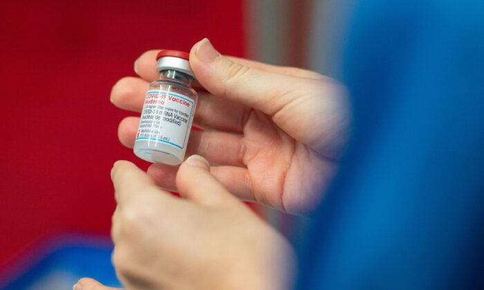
Prompt: Let me check the distance from the red vial cap at (172, 54) to the glass vial at (167, 112). Give it in meters.
Response: Roughly 0.030 m.

Prompt: What's the camera depth reading for the spot at (442, 188)? Give it in meters.
Response: Looks like 0.224 m.

Prompt: Need to know the nearer one: the spot at (422, 202) or the red vial cap.
Response: The spot at (422, 202) is nearer.

Prompt: Find the depth of the glass vial at (167, 112). Give it in meters.
Response: I'd say 0.298 m.

Prompt: How far into the scene is the metal seal on vial at (174, 61), counting from the camera? Give it in meters.
Response: Roughly 0.309 m from the viewpoint.

Prompt: How far does the spot at (350, 67) lie from the point of view of this shot? Give it in meters.
Response: 0.238 m from the camera.

Prompt: If I'm looking through this camera, how far away is the spot at (424, 161)? Give it in meters.
Response: I'd say 0.222 m.

Prompt: How far apart, point to point, are the spot at (424, 161) and the metal seal on vial at (174, 61)? Give it in meters.
Response: About 0.134 m.

